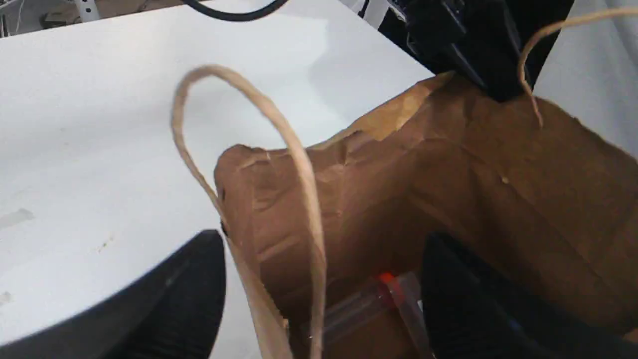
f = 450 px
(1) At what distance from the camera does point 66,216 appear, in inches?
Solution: About 21.5 inches.
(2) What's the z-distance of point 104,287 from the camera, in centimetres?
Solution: About 47.9 centimetres.
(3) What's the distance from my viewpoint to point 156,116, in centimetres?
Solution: About 69.6 centimetres.
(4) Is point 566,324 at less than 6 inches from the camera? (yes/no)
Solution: Yes.
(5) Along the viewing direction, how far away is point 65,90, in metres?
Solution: About 0.737 metres.
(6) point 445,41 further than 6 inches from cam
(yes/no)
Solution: Yes.
